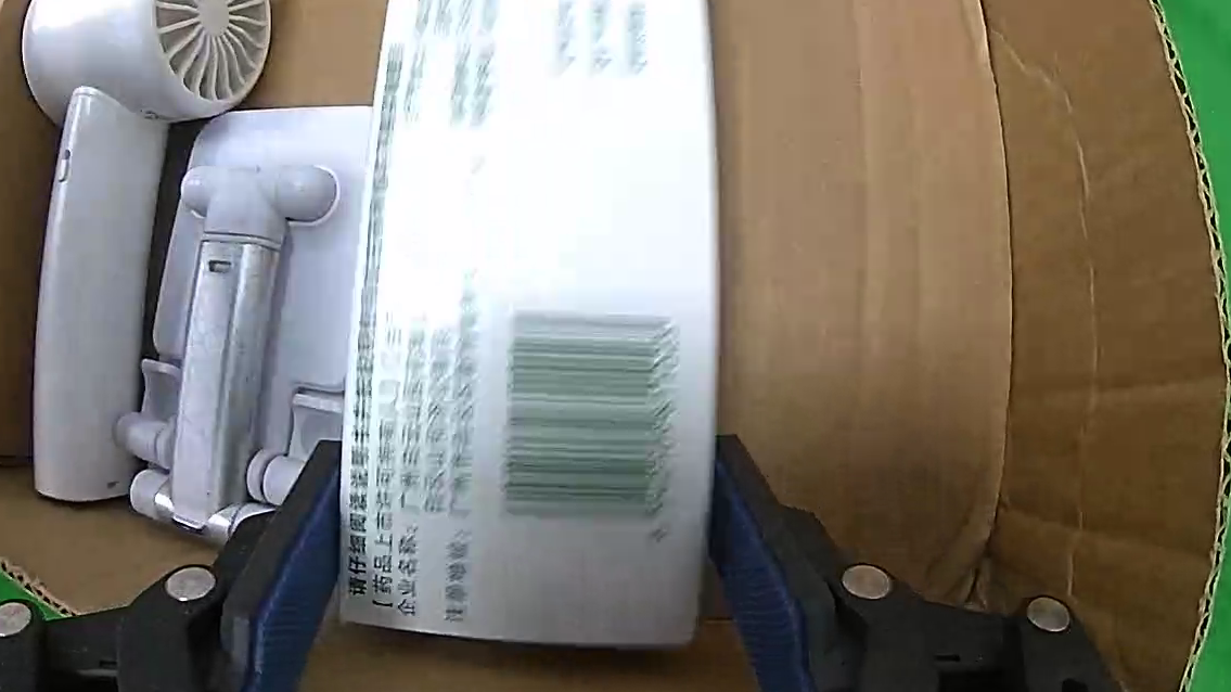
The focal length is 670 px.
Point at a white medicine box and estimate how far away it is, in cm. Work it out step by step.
Location: (547, 218)
Edges: (368, 206), (717, 222)
Apparent span = √((717 − 368)² + (222 − 206)²) = 349 px
Real span ≈ 6.0 cm
Depth = focal length × real span / apparent span = 670 × 6.0 / 349 = 11.5 cm
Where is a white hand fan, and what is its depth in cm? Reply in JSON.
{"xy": [135, 131], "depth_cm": 13.6}
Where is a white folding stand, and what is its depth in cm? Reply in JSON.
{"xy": [243, 283], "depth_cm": 12.4}
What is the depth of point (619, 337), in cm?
10.6
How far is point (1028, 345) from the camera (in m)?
0.110
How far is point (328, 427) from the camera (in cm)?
12.5
